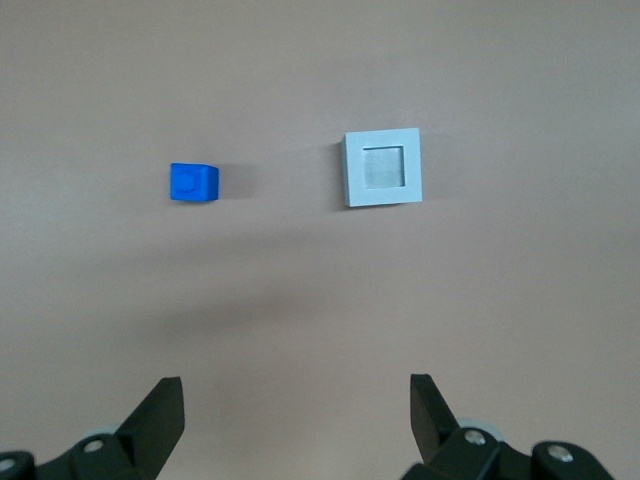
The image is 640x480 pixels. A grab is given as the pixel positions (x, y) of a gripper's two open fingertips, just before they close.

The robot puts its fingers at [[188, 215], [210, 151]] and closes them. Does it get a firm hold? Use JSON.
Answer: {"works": true}

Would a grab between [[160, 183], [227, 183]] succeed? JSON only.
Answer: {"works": true}

